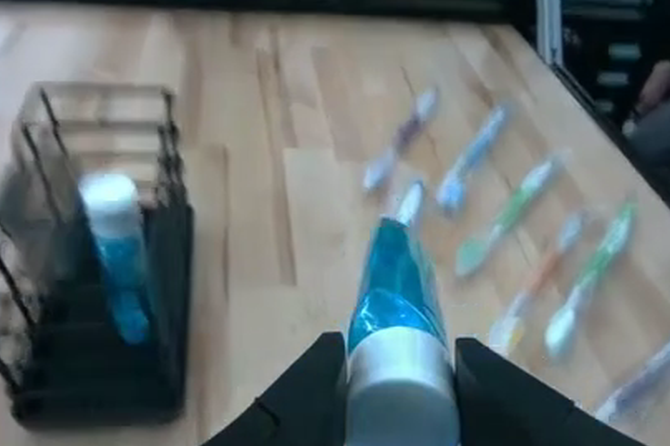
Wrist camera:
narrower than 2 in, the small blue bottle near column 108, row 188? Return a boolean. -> True
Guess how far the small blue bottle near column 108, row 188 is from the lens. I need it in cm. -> It's roughly 23.7 cm from the lens.
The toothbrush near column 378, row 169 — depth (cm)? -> Depth: 45.5 cm.
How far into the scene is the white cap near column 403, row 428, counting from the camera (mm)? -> 90 mm, roughly.
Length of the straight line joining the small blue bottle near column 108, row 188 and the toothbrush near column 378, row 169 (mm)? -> ~259 mm
